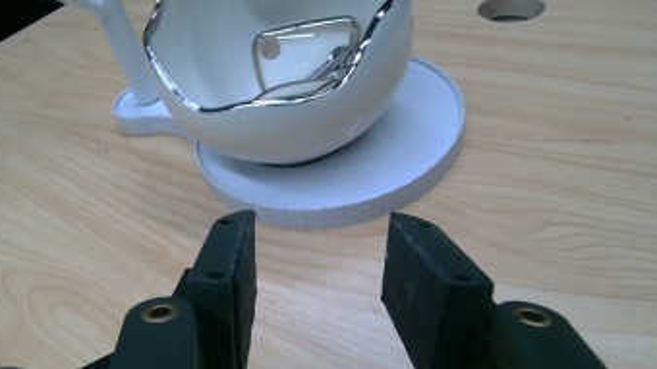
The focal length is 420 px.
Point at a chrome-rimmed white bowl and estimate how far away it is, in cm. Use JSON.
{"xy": [281, 72], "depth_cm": 26.4}
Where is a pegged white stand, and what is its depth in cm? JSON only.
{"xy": [341, 190], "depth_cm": 21.9}
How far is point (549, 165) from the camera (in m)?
0.222
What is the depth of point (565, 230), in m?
0.195
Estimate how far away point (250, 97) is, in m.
0.273
